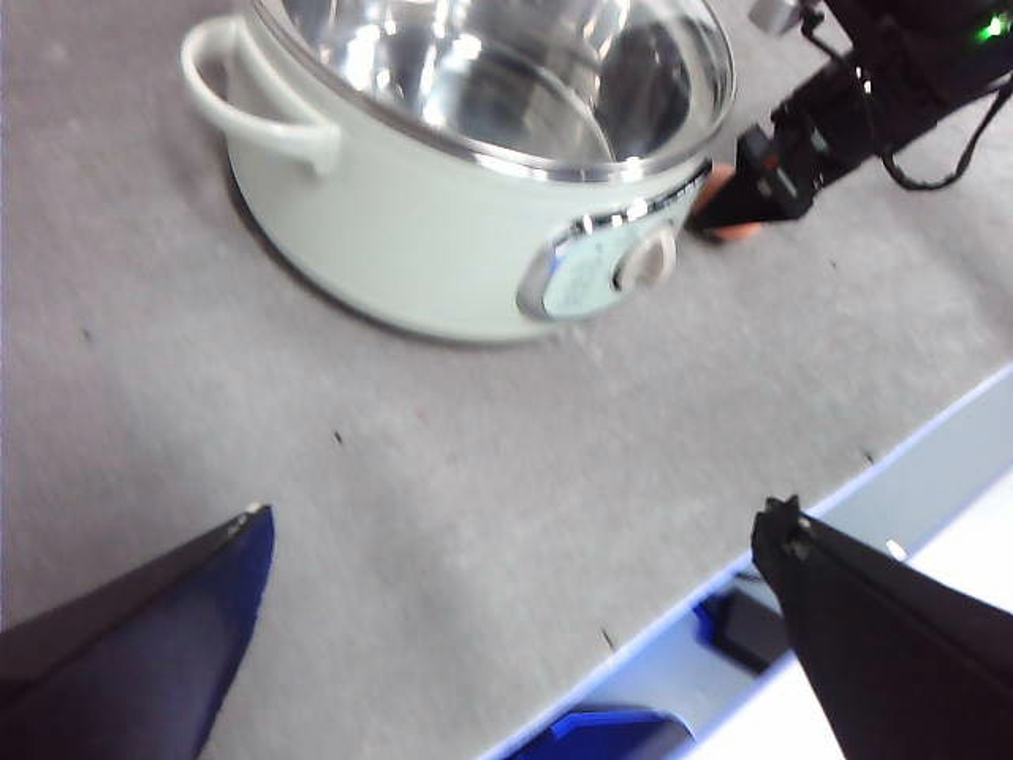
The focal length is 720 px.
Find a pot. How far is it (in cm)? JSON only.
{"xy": [480, 170], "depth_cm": 27.8}
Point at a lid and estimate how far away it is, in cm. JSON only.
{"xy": [581, 91], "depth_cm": 45.9}
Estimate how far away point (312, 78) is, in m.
0.276
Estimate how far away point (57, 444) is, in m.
0.310
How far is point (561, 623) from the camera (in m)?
0.337
